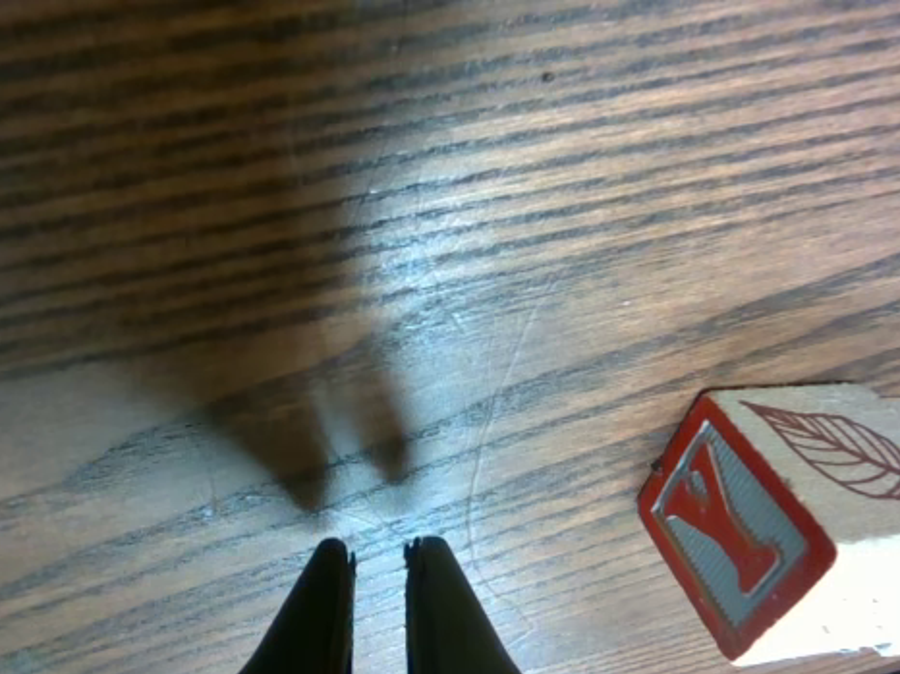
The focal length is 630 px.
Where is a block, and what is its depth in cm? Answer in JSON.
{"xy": [815, 514], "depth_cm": 8.0}
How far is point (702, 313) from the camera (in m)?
0.086
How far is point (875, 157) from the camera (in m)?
0.074
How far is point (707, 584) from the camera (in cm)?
9.4
